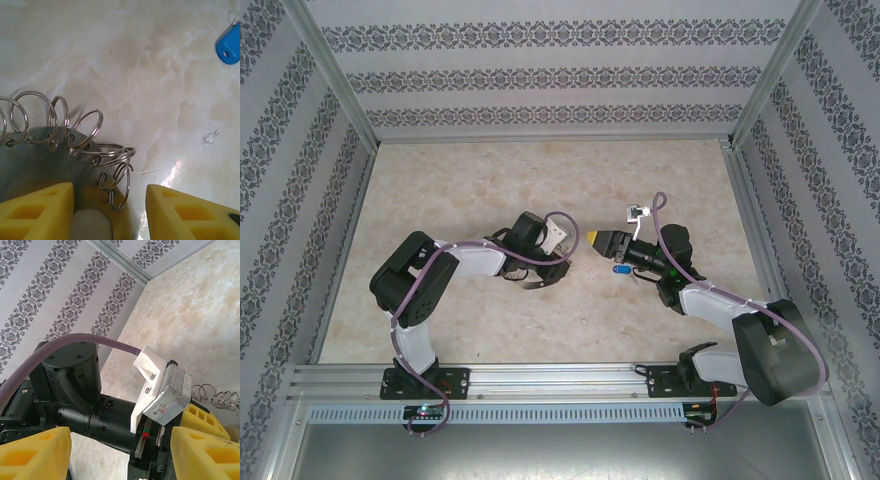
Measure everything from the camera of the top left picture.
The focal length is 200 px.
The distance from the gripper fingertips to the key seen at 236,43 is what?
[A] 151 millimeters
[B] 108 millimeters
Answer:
A
